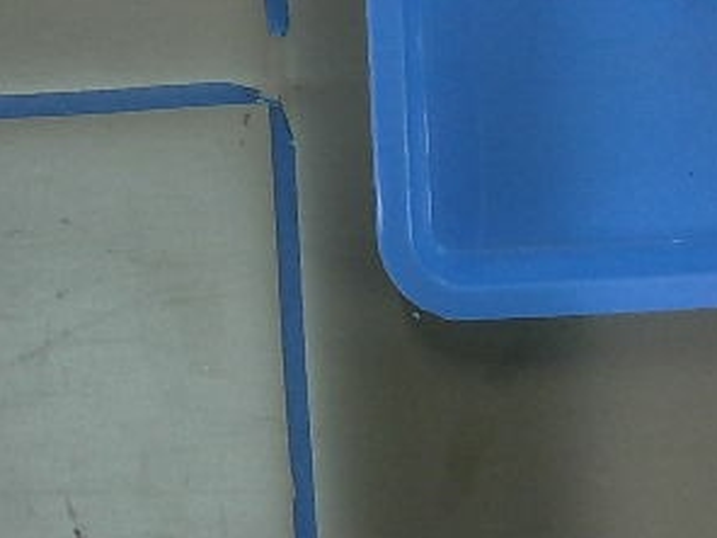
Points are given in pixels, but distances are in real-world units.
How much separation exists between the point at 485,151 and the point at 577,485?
0.156m

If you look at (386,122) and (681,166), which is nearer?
(386,122)

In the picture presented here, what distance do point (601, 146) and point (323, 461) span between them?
0.184m

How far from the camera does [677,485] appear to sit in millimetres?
512

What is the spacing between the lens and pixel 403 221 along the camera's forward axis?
456mm

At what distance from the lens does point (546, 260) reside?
0.486 m

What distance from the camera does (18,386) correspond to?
0.492 m

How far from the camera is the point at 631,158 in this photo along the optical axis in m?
0.487

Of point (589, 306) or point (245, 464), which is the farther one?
point (245, 464)

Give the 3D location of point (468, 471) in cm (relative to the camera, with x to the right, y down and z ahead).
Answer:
(4.9, 9.0, 50.7)

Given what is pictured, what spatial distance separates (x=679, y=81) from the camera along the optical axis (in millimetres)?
483

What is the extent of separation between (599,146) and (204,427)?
21.2 cm

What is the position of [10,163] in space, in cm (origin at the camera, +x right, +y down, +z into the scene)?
(-15.0, -4.5, 47.8)

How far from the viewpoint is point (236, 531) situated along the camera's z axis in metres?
0.506

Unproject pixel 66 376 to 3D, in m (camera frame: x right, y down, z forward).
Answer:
(-0.129, 0.048, 0.493)

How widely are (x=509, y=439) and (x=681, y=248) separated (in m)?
0.112

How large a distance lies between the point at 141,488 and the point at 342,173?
0.167 m

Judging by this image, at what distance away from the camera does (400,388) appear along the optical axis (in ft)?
1.639

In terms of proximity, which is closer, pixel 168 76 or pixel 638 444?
pixel 168 76

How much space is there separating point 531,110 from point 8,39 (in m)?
0.225

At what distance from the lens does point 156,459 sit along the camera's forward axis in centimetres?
50.0
